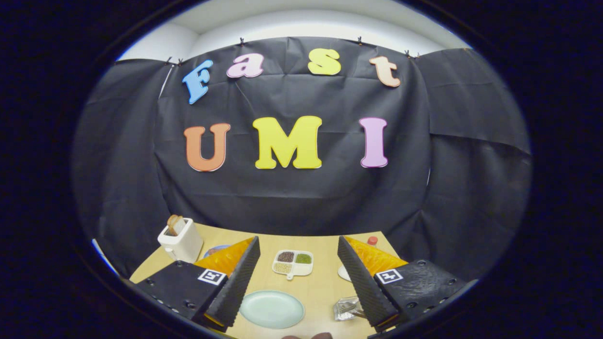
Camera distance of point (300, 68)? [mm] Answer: 610 mm from the camera.
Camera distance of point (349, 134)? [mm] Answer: 690 mm from the camera.
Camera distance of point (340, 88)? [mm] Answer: 641 mm from the camera.
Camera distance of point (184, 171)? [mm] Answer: 712 mm from the camera.
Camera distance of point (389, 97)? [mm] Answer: 631 mm from the camera.
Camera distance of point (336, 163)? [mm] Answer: 719 mm from the camera.
